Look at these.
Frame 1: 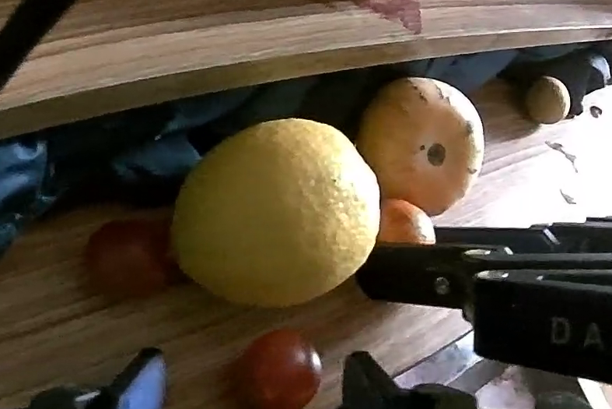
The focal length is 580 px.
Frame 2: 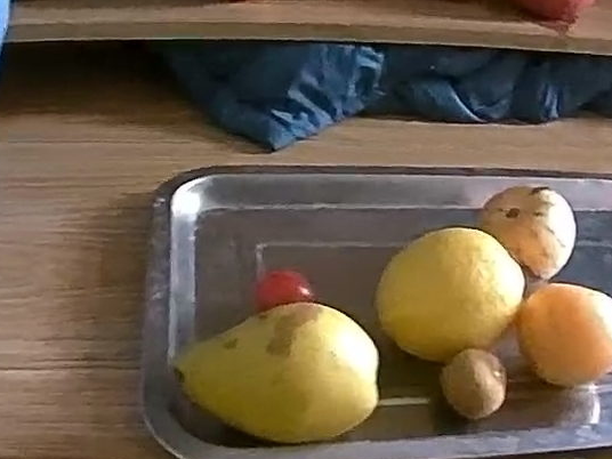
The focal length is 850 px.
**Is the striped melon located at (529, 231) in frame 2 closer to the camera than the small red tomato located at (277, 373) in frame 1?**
No

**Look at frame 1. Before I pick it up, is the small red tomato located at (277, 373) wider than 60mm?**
No

